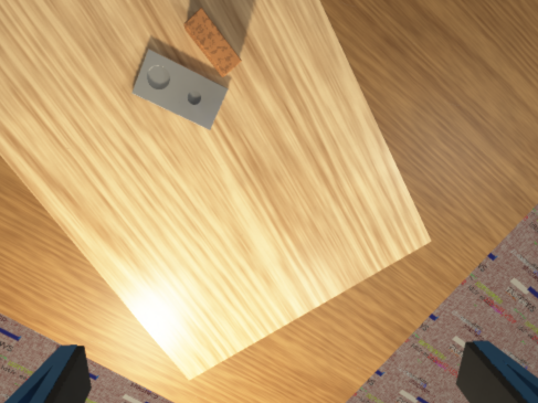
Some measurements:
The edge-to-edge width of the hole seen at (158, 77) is 2.2cm.
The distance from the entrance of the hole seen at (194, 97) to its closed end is 0.5cm.
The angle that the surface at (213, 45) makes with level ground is 0 deg.
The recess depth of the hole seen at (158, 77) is 0.4cm.
